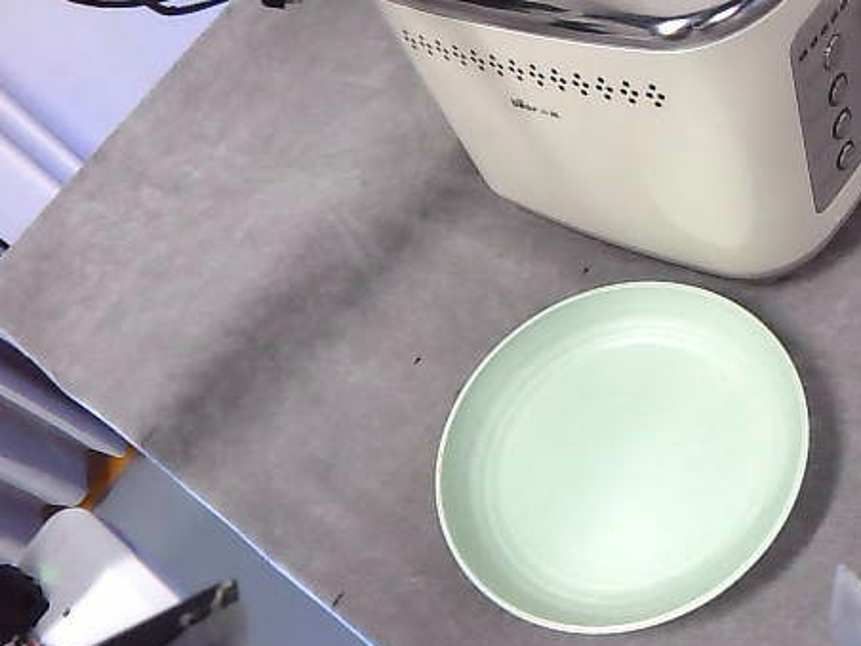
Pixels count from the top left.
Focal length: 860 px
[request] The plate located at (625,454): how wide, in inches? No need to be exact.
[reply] 8in.
